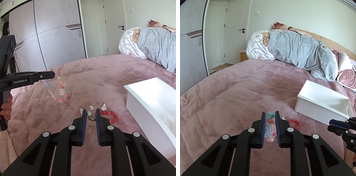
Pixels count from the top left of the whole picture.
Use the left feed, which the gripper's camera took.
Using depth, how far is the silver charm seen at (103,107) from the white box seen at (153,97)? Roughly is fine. 241 millimetres
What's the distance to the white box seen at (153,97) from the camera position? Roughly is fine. 296 millimetres
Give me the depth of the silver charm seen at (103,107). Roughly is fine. 307 millimetres
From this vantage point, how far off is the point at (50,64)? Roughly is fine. 1600 millimetres
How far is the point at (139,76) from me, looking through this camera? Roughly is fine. 471 millimetres
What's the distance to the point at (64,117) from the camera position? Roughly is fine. 291 millimetres
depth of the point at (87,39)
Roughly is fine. 2084 millimetres
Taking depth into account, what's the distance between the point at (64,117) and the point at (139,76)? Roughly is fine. 494 millimetres
